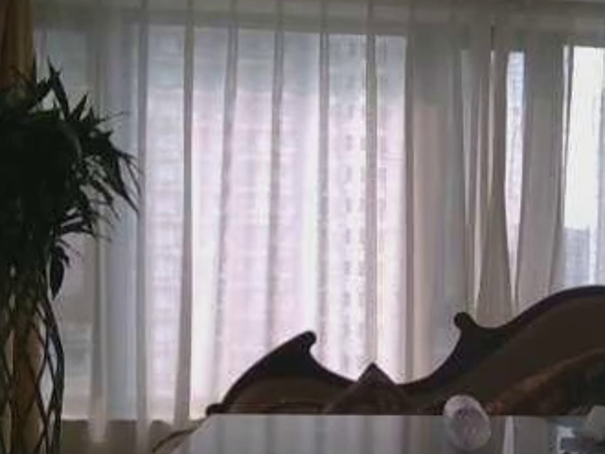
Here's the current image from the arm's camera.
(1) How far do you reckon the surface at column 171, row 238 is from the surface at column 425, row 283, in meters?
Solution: My estimate is 1.094 m.
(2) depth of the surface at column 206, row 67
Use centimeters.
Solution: Looks like 320.8 cm.
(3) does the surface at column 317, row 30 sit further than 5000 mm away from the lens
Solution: No
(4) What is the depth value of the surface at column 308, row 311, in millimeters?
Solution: It's roughly 3109 mm from the lens.
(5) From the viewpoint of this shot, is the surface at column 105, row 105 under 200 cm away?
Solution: No
